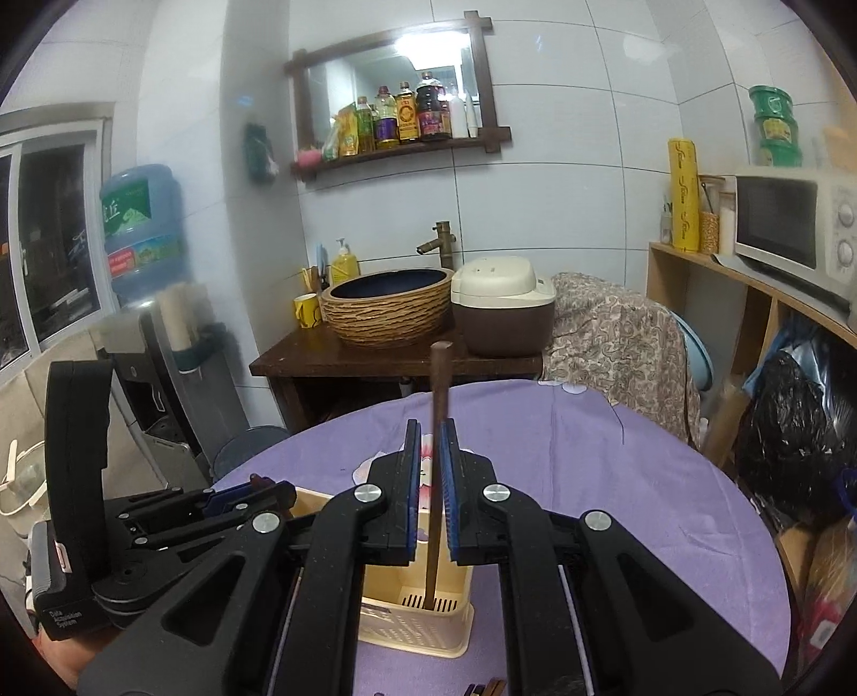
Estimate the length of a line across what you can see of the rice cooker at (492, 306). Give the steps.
Real size ~ 21.7 cm
Endpoints: (452, 306), (554, 306)
Size in the image = 554 - 452 = 102 px
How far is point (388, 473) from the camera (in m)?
0.091
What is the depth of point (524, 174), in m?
0.947
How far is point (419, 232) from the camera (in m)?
1.081
